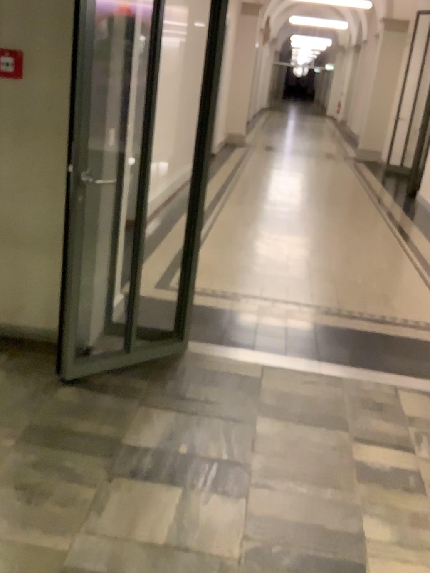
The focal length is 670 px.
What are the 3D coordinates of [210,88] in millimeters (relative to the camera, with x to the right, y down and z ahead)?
(-24, -1040, 3503)

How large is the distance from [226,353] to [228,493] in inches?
52.3

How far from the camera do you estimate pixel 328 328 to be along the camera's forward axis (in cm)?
456

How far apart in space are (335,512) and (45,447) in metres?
1.23

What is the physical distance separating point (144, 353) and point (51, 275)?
26.7 inches

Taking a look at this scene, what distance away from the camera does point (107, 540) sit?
2359 mm

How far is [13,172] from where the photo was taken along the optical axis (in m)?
3.54

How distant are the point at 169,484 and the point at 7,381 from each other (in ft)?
3.64

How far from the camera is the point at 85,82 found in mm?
3020

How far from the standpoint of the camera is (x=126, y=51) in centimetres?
358

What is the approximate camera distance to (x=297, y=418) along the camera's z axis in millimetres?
3342

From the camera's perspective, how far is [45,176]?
11.7 feet

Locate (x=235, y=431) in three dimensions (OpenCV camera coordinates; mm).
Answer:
(96, 682, 3158)

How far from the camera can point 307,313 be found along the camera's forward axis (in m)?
4.77

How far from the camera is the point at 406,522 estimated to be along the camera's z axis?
2.67 metres

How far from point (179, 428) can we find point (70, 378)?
25.9 inches

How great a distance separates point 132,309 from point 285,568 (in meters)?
1.71

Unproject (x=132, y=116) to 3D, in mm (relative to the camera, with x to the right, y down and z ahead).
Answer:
(-462, -951, 3728)
